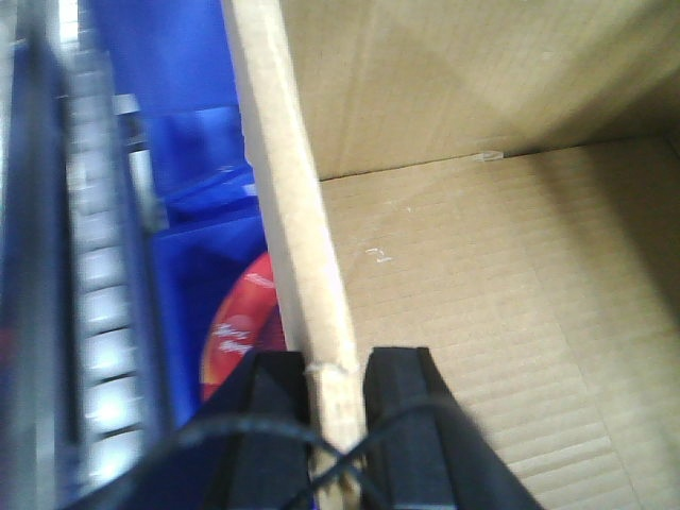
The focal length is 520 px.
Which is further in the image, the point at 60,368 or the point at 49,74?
the point at 49,74

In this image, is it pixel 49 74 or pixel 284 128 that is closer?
pixel 284 128

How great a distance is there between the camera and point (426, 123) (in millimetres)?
310

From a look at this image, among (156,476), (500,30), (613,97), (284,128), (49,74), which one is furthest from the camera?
(49,74)

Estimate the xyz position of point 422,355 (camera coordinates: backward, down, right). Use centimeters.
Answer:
(-10.3, 2.4, 1.9)

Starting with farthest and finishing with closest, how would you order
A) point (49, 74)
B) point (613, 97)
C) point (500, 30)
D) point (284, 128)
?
point (49, 74), point (613, 97), point (500, 30), point (284, 128)

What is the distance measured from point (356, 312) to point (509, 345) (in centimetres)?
8.9

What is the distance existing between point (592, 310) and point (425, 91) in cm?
16.7

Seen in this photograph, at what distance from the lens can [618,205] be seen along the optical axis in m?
0.360

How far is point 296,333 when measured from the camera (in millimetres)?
109

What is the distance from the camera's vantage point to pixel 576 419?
293 millimetres

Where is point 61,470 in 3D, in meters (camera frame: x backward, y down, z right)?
(-0.347, 0.156, -0.174)

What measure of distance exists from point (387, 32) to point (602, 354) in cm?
22.2

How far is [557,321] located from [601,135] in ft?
0.475

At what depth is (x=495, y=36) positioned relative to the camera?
0.835 ft

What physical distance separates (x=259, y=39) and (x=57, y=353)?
33.2 cm

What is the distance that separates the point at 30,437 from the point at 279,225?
32.5cm

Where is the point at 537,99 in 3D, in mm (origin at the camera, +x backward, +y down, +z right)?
(-310, -78, 123)

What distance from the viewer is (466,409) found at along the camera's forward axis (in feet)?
0.983

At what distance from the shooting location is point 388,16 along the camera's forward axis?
227mm

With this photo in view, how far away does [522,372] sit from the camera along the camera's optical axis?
299 mm

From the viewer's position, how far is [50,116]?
483 mm

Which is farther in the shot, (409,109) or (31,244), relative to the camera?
(31,244)
